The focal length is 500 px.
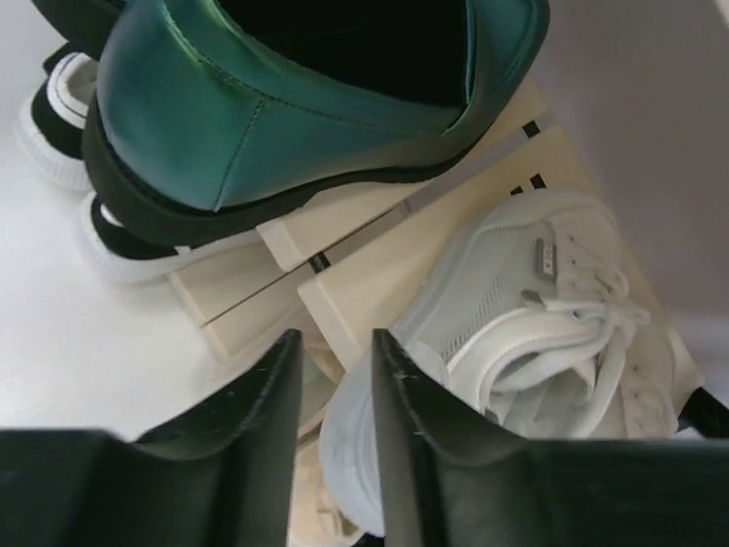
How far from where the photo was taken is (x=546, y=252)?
244 mm

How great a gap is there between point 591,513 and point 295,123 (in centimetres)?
13.8

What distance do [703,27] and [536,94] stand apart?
10.2 centimetres

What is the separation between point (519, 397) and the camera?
0.713 feet

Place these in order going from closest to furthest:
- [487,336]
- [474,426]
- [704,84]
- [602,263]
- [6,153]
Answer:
[474,426] → [487,336] → [602,263] → [704,84] → [6,153]

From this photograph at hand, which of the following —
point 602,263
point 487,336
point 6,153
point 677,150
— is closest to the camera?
point 487,336

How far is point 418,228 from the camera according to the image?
0.279 meters

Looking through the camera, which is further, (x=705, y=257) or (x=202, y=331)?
(x=202, y=331)

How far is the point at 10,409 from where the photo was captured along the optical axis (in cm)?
34.7

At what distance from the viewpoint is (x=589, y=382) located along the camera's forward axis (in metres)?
0.202

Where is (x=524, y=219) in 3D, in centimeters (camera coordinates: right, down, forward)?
(8.6, -2.9, 26.8)

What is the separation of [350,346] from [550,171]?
20.5 cm

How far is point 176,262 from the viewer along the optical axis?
372 millimetres

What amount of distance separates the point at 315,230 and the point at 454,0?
116 millimetres

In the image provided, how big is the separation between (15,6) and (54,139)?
0.182 metres

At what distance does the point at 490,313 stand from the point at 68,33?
8.04 inches

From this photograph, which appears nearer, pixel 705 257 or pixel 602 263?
pixel 602 263

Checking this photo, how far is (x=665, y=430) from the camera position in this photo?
0.238 metres

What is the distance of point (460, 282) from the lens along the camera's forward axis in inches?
9.43

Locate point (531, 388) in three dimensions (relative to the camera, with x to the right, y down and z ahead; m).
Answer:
(0.072, 0.050, 0.217)

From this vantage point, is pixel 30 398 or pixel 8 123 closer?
pixel 30 398

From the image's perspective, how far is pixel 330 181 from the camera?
22.1 centimetres

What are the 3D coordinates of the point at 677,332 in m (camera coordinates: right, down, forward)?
(0.235, 0.045, 0.376)
